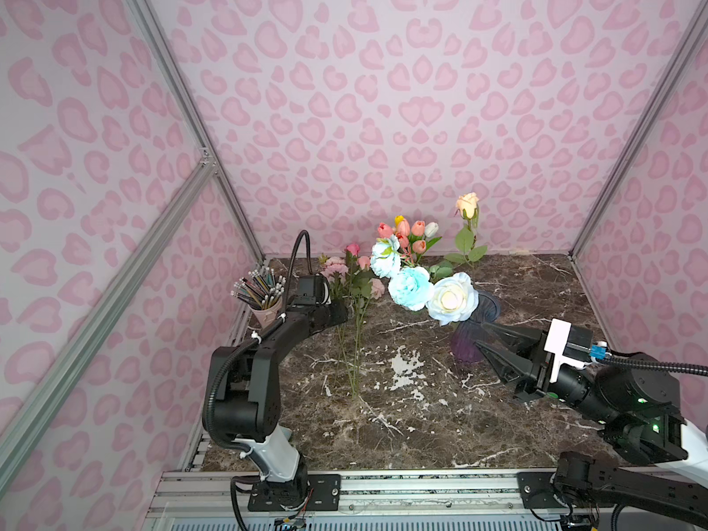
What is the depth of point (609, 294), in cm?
110.0
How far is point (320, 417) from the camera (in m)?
0.86
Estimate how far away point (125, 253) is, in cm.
69.2
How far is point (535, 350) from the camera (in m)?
0.46
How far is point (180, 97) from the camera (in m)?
0.81
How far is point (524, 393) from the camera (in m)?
0.46
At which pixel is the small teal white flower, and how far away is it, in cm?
(385, 257), 52.3 cm
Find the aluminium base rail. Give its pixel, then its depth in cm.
(332, 500), 74.3 cm
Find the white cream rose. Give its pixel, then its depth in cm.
(452, 300), 55.3 cm
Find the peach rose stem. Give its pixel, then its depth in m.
(467, 204), 0.739 m
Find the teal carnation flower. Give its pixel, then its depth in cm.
(411, 286), 55.4 cm
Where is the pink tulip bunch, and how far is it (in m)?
(415, 240), 0.834 m
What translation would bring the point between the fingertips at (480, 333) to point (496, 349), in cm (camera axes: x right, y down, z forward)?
1.6, 1.8, -2.4
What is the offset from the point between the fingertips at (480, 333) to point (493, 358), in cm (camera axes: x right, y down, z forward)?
1.9, 3.6, -0.2
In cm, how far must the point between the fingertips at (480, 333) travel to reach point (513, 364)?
6.2
